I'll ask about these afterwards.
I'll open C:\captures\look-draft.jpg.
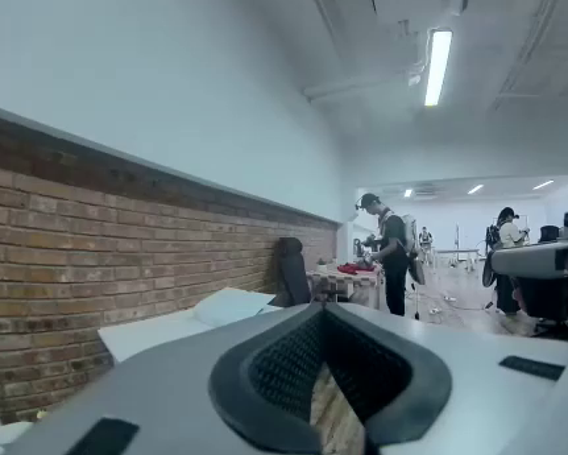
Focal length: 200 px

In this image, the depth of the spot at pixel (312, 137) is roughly 214 cm.
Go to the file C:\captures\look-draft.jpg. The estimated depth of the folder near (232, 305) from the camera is 90 cm.
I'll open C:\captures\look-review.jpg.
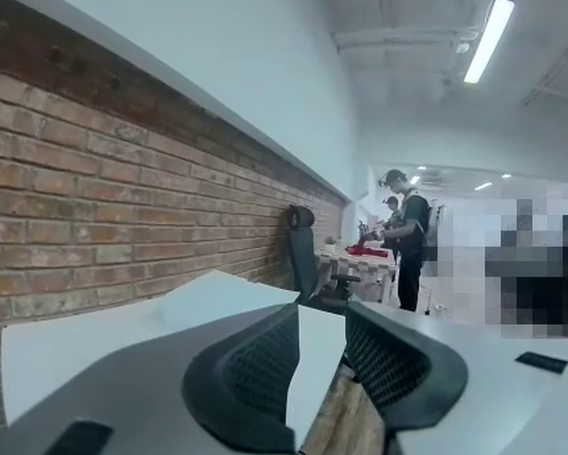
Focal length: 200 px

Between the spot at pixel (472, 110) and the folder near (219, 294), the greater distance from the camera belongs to the spot at pixel (472, 110).
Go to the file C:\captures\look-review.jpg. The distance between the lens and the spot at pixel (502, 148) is 176 cm.
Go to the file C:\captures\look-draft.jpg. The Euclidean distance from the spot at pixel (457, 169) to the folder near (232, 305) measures 357 cm.
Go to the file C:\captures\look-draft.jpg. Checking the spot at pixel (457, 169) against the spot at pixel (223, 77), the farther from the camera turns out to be the spot at pixel (457, 169).
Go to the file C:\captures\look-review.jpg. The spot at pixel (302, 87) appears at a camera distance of 103 cm.
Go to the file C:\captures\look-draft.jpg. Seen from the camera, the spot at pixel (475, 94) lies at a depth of 173 cm.
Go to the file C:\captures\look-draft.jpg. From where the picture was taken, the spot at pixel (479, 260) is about 357 cm away.
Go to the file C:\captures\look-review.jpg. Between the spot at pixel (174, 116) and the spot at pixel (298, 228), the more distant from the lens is the spot at pixel (298, 228).
